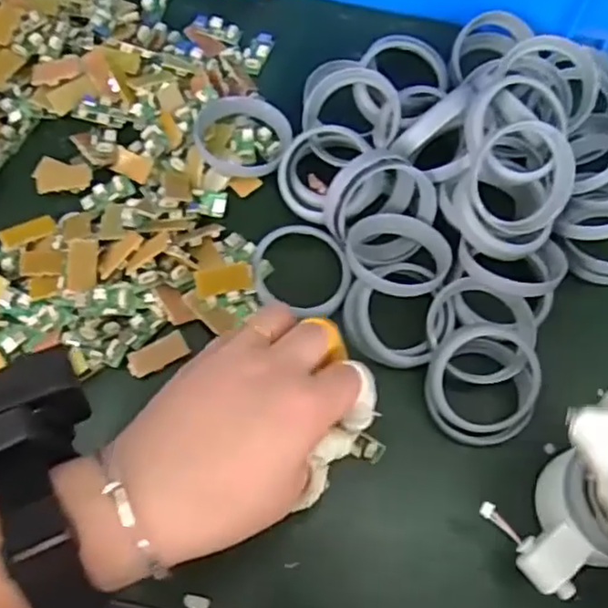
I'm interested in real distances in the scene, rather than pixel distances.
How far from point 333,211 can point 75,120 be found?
0.192 metres

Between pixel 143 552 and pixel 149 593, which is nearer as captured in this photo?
pixel 143 552

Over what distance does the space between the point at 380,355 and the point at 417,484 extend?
75 millimetres

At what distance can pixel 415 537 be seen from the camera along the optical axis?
1.132 ft

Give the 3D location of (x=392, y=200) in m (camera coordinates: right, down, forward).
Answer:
(0.055, -0.064, 0.401)

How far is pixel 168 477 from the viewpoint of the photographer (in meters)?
0.250

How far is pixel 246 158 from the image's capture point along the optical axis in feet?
1.348

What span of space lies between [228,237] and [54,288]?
4.08 inches

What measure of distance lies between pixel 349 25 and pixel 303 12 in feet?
0.117

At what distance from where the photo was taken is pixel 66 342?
358 mm

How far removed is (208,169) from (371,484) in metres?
0.213

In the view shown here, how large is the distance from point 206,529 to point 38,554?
61 mm

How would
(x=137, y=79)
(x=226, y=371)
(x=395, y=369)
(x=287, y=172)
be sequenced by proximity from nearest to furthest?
(x=226, y=371) < (x=395, y=369) < (x=287, y=172) < (x=137, y=79)

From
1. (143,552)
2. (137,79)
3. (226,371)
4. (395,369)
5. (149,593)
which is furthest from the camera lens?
(137,79)

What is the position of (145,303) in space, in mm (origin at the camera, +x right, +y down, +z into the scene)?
(-89, 0, 366)

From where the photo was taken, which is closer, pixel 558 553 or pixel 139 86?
pixel 558 553

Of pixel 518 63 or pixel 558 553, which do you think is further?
pixel 518 63

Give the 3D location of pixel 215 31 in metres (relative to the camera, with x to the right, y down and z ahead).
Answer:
(-0.063, -0.194, 0.466)

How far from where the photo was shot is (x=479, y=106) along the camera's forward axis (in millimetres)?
355

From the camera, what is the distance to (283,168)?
15.60 inches

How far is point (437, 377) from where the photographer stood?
0.338 meters

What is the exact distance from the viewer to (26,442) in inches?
9.64

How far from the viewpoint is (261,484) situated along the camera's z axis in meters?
0.265
